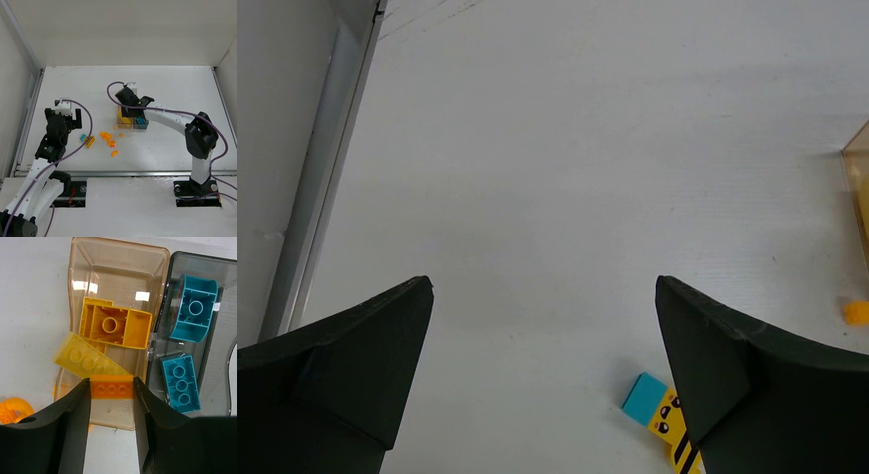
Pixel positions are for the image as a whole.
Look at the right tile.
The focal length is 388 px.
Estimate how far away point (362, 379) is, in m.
0.097
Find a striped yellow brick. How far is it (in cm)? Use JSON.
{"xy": [674, 435], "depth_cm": 25.4}
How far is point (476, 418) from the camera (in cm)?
30.3
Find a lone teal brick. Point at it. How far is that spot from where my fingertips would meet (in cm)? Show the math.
Where the fingertips would meet: at (540, 284), depth ≈ 14.9 cm
Lone teal brick: at (644, 397), depth ≈ 26.5 cm
Forward = object depth - fingertip depth = 26.5 - 14.9 = 11.6 cm
Right of the fingertips ≈ 6.7 cm
Down from the fingertips ≈ 9.1 cm
Distance = √(forward² + right² + down²) = √(11.6² + 6.7² + 9.1²) = 16.2 cm
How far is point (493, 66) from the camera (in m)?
0.434
